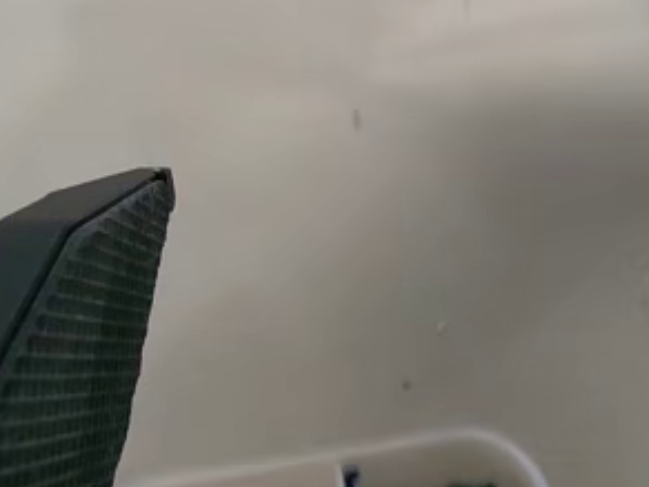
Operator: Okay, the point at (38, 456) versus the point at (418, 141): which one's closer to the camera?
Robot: the point at (38, 456)
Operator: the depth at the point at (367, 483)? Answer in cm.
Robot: around 18.5 centimeters
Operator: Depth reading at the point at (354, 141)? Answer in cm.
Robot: around 27.0 centimeters
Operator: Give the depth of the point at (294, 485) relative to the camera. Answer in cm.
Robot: around 18.5 centimeters
